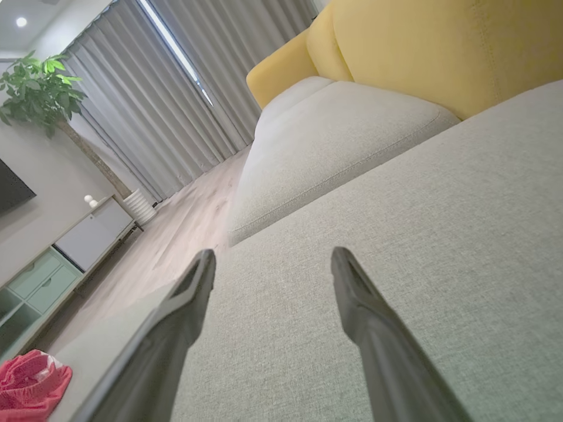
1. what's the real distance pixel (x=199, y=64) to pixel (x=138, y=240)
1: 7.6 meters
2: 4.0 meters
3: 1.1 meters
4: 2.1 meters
4
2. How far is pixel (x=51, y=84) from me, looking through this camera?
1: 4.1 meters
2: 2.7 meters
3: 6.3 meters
2
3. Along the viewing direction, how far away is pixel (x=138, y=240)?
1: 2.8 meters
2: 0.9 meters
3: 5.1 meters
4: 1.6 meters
1
